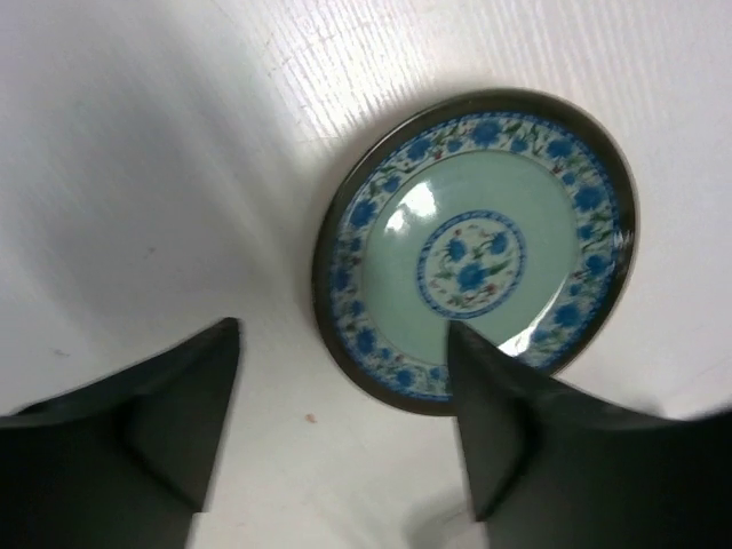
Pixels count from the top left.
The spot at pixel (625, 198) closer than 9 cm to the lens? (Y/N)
N
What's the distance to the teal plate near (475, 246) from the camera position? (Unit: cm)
20.4
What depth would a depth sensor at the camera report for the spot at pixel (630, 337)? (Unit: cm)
25.6
